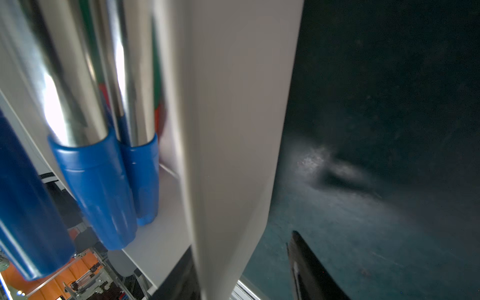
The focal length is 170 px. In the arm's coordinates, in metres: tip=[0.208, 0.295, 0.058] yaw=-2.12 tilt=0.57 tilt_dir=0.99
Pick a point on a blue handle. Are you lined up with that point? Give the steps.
Blue handle: pixel (92, 168)
Going straight down, the gripper lands at: (278, 193)
Offset right in the image ~ -0.071 m
Offset up in the image ~ 0.041 m
Image right, in the arm's axes = (cos(yaw), sin(yaw)) = (cos(-2.12), sin(-2.12)) = (-0.522, -0.853)
Image up, in the arm's axes = (-sin(yaw), cos(yaw)) = (0.853, -0.522)
Move = offset right * image right + offset up * image up = -0.071 * (-0.522, -0.853) + 0.041 * (0.853, -0.522) = (0.072, 0.039) m
Goal = tip + move = (0.208, 0.295) + (0.072, 0.039) = (0.280, 0.334) m
Distance to move = sqrt(0.072**2 + 0.039**2) = 0.082 m
Lined up (within 0.02 m)? 0.082 >= 0.02, so no
